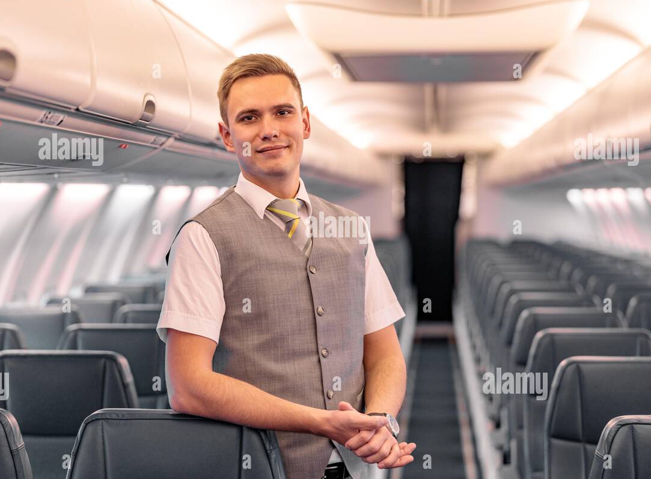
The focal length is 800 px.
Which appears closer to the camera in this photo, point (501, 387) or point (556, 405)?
point (556, 405)

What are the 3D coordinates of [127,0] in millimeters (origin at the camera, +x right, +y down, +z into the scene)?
(-876, -1057, 3576)

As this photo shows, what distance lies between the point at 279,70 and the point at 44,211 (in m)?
6.61

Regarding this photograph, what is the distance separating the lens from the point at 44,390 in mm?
3276

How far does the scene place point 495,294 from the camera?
7327 millimetres

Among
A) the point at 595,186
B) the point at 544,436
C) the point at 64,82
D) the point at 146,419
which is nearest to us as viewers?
the point at 146,419

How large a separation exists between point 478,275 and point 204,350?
829 cm

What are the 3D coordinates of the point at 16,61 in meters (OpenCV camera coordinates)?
(-0.94, -0.54, 2.46)

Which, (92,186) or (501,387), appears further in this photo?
(92,186)

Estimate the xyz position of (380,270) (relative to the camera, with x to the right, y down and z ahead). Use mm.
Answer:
(166, 94, 2389)

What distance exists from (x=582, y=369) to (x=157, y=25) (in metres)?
2.55

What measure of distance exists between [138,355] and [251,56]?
8.06 ft

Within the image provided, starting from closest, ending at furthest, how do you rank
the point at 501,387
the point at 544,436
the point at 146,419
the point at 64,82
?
the point at 146,419 < the point at 64,82 < the point at 544,436 < the point at 501,387

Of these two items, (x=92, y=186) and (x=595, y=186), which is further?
(x=595, y=186)

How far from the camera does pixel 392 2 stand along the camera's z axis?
5305 mm

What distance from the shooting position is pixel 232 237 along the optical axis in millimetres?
2051

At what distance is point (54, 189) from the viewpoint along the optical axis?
7977mm

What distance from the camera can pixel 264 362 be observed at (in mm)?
2077

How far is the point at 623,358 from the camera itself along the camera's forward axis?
3203mm

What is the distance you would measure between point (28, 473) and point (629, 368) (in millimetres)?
2278

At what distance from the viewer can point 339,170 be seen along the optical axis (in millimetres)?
10832

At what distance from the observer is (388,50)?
6142 millimetres

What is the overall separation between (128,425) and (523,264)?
8009 millimetres
